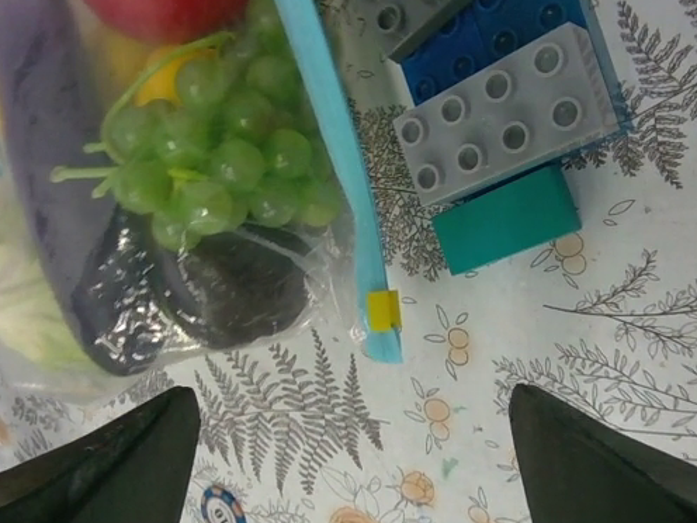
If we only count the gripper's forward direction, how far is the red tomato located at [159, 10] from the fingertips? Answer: 5.6 in.
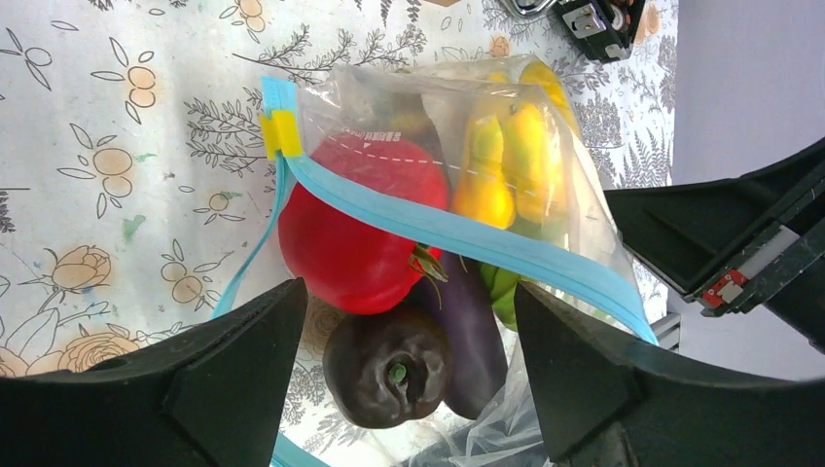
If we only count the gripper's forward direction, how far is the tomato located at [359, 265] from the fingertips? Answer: 0.7 in.
